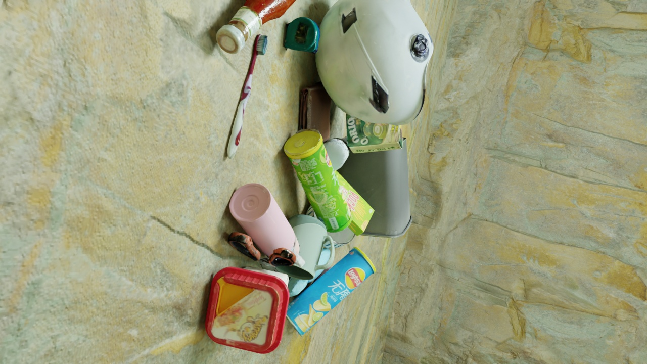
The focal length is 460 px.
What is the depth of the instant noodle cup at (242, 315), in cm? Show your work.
Opposite edges: (254, 270), (239, 348)
True size across the view ≈ 12.3 cm
Apparent size = √((254 − 239)² + (348 − 270)²) = 79 px
Distance = focal length × true size / apparent size = 460 × 12.3 / 79 = 71.6 cm
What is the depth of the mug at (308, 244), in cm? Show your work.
Opposite edges: (304, 214), (304, 279)
True size across the view ≈ 12.5 cm
Apparent size = 279 − 214 = 65 px
Distance = focal length × true size / apparent size = 460 × 12.5 / 65 = 88.5 cm
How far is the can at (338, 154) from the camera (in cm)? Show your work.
Opposite edges: (330, 139), (341, 167)
True size across the view ≈ 6.4 cm
Apparent size = √((341 − 330)² + (167 − 139)²) = 30 px
Distance = focal length × true size / apparent size = 460 × 6.4 / 30 = 98.1 cm
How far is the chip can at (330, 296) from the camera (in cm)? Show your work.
Opposite edges: (291, 323), (367, 256)
True size across the view ≈ 21.5 cm
Apparent size = √((367 − 291)² + (323 − 256)²) = 101 px
Distance = focal length × true size / apparent size = 460 × 21.5 / 101 = 97.9 cm
